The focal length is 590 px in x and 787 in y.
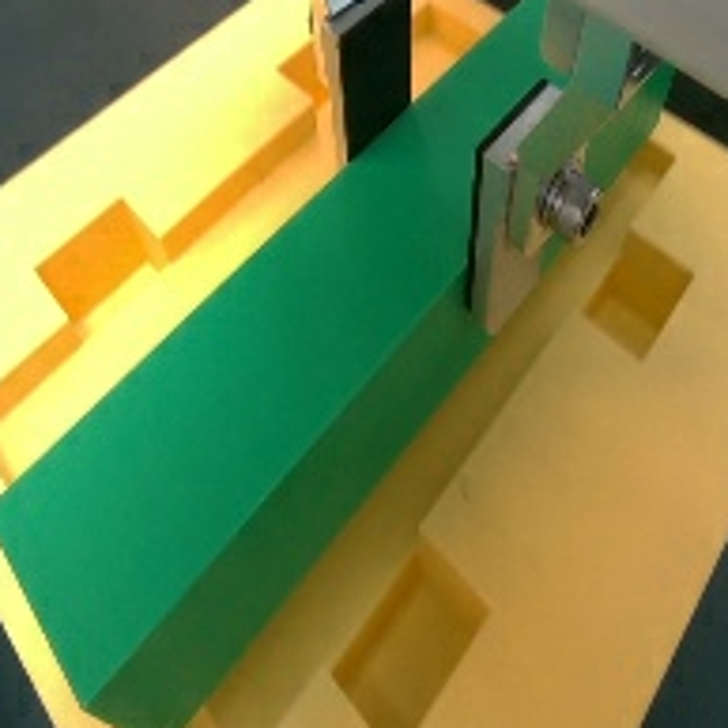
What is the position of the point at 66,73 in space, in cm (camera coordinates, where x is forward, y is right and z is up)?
(33.0, -16.3, 12.0)

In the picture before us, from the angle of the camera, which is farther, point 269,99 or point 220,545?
point 269,99

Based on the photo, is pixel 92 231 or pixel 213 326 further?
pixel 92 231

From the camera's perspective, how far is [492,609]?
0.447 feet

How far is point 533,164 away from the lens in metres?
0.105

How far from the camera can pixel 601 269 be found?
19.0 cm

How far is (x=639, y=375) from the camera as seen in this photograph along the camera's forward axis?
16.0 cm

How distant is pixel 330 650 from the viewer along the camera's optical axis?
5.71 inches

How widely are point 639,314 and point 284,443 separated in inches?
5.62

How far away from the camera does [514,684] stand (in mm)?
129

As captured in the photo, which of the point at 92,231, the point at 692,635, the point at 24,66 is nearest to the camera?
the point at 692,635

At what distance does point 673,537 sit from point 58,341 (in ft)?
0.588

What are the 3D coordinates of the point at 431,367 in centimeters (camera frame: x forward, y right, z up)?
(13.6, 1.6, -0.1)

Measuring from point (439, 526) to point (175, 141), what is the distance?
0.145 meters

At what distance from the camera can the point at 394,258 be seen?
0.129 m

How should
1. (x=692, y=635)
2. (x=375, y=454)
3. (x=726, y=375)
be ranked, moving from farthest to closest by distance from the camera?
(x=692, y=635)
(x=726, y=375)
(x=375, y=454)

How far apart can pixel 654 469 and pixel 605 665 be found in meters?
0.041

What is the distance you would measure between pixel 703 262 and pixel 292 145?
0.478 ft

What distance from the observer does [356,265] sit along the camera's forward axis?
12.9cm

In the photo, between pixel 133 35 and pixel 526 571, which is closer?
pixel 526 571

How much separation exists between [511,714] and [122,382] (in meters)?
0.097

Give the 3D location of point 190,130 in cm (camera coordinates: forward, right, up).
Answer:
(21.9, -6.4, 6.5)

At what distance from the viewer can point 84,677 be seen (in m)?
0.098
